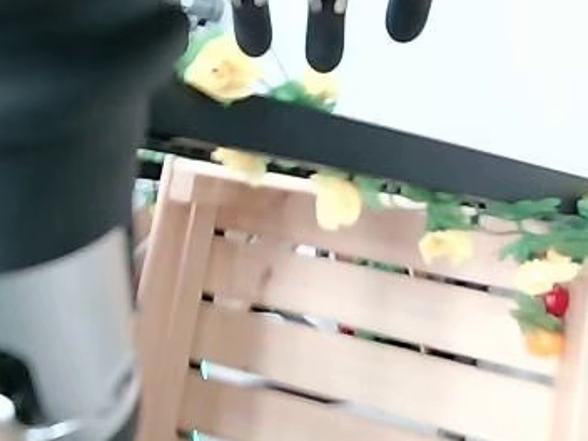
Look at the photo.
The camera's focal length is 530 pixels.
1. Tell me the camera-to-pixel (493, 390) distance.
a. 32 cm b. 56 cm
b
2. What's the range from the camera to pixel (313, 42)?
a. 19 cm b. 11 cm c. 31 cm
a
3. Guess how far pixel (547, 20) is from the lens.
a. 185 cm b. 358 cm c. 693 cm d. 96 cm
d
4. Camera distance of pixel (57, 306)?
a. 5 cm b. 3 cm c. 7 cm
c
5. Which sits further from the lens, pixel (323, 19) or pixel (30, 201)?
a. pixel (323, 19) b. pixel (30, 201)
a
